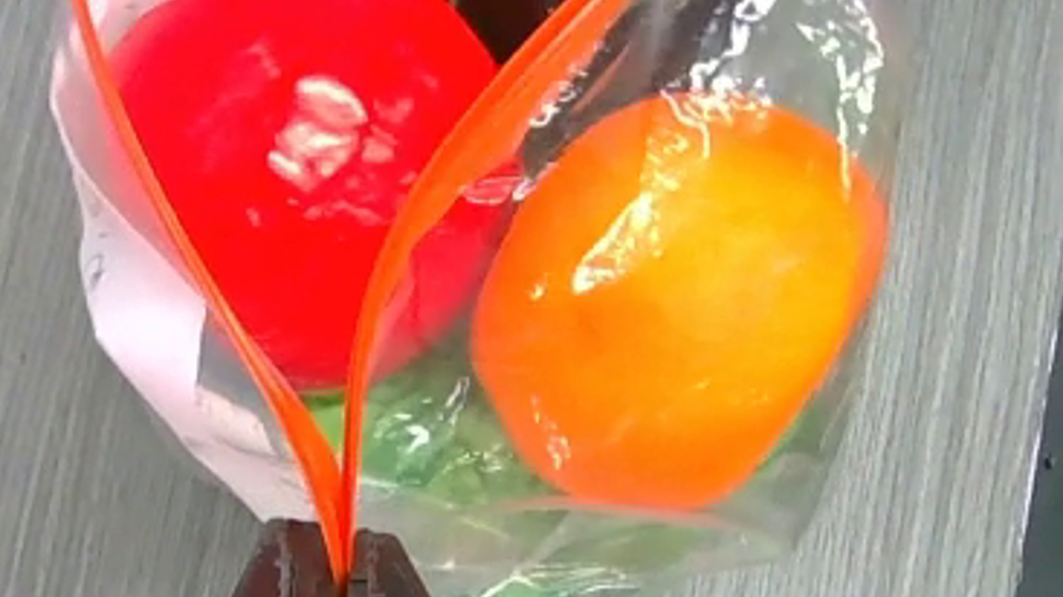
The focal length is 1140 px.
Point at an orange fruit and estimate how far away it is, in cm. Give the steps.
Location: (682, 282)
Opposite edges: (544, 476), (795, 117)
Span in pixels = √((795 − 544)² + (476 − 117)²) = 438 px
Actual span ≈ 7.5 cm
Distance from the camera = focal length × actual span ÷ span in pixels = 1140 × 7.5 ÷ 438 = 19.5 cm
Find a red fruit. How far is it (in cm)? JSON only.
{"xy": [299, 79], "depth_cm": 18.7}
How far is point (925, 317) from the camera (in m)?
0.33
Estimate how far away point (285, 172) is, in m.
0.18
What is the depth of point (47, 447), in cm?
34.1
